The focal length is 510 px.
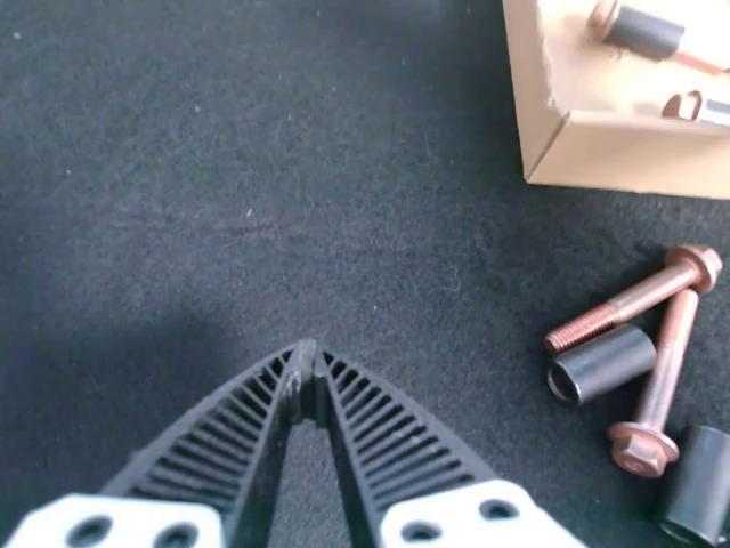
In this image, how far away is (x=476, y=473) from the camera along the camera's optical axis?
0.278ft

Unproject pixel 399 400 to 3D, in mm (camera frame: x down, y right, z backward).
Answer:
(25, 7, -102)

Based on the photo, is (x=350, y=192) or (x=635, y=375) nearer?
(x=635, y=375)

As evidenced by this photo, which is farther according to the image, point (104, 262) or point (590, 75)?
point (590, 75)

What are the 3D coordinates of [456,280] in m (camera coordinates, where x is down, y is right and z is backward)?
(0.002, 0.034, -0.193)

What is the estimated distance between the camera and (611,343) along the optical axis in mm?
172

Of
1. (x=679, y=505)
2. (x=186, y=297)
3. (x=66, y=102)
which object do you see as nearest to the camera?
(x=679, y=505)

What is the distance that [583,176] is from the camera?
20.8 cm

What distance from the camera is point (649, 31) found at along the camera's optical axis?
0.239 meters

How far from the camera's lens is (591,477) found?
0.165 metres

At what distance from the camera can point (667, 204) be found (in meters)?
0.214

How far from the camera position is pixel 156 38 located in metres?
0.235

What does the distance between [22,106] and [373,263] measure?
160 mm

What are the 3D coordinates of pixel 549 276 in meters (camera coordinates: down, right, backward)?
(0.001, 0.070, -0.196)

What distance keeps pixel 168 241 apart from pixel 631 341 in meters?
0.166

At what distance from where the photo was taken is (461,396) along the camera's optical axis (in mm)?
174

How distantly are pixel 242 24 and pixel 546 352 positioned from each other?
199 mm

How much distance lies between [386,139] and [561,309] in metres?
0.099

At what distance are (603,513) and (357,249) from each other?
0.119 meters

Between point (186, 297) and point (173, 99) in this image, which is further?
point (173, 99)

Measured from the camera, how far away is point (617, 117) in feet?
0.596

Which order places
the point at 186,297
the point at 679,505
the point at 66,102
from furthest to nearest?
the point at 66,102 > the point at 186,297 > the point at 679,505

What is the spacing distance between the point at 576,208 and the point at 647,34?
100 mm
